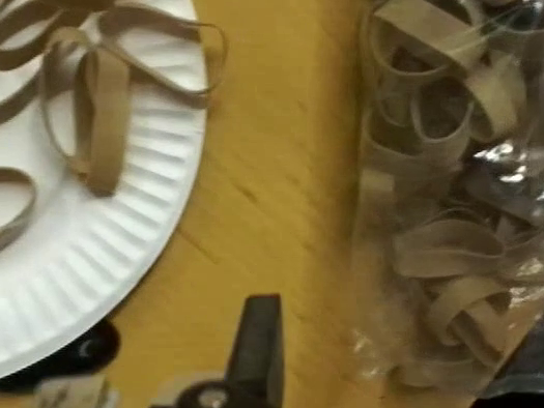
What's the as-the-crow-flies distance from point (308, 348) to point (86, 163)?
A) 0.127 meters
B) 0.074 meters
A) 0.127 meters

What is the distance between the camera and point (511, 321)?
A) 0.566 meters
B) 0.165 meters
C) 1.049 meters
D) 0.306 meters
D) 0.306 meters

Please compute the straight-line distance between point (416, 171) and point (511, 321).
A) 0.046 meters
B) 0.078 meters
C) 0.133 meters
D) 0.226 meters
B) 0.078 meters

